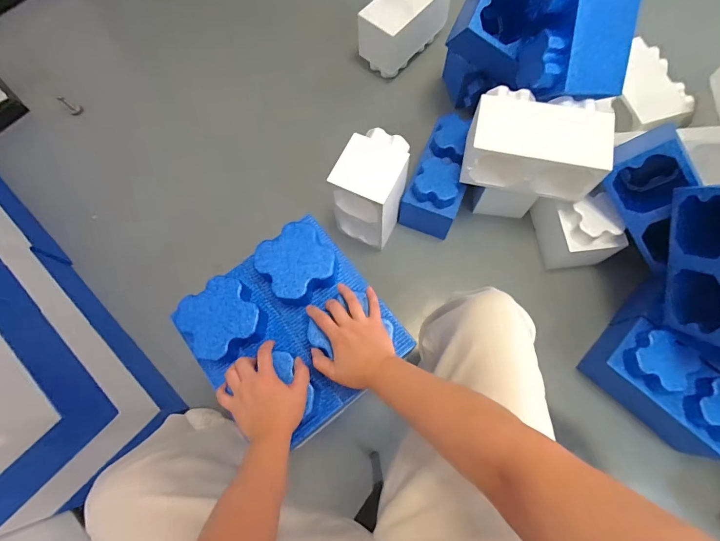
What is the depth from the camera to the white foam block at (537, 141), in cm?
92.1
